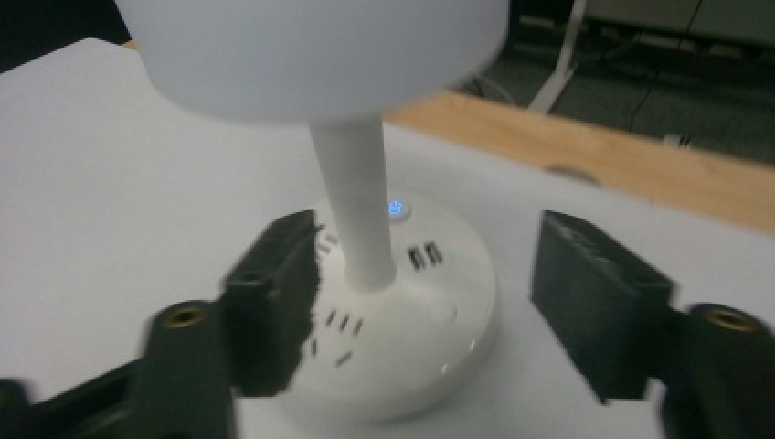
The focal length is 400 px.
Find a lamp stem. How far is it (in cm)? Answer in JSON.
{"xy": [348, 141], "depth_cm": 11.8}
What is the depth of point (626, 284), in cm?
6.7
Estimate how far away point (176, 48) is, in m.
0.076
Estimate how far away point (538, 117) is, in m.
0.353
